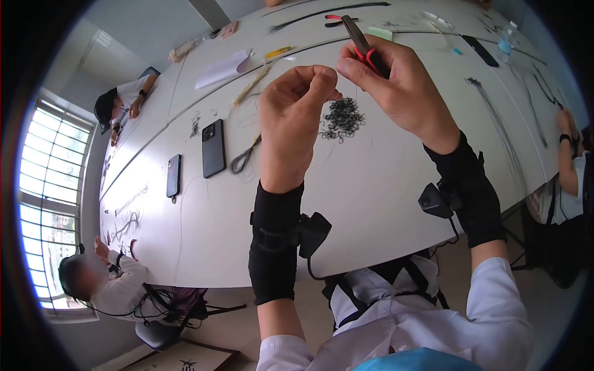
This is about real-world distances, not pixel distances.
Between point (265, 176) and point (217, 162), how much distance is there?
321 mm

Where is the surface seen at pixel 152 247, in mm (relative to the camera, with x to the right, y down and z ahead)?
(-571, 189, 491)

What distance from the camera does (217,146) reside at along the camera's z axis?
1.464 ft

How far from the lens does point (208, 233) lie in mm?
428

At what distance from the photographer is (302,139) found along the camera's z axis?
6.41 inches

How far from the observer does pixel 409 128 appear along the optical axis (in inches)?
5.68

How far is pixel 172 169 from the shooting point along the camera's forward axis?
490 millimetres

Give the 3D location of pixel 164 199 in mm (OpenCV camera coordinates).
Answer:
(-480, 15, 492)

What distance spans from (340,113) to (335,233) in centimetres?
25.8

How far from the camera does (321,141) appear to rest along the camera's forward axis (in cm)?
38.7

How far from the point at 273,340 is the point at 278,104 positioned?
0.962ft

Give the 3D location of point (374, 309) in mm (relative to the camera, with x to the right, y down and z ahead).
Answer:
(151, 262, 363)

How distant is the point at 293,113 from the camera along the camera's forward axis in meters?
0.157

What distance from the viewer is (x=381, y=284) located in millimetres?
430

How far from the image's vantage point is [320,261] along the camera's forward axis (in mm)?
365
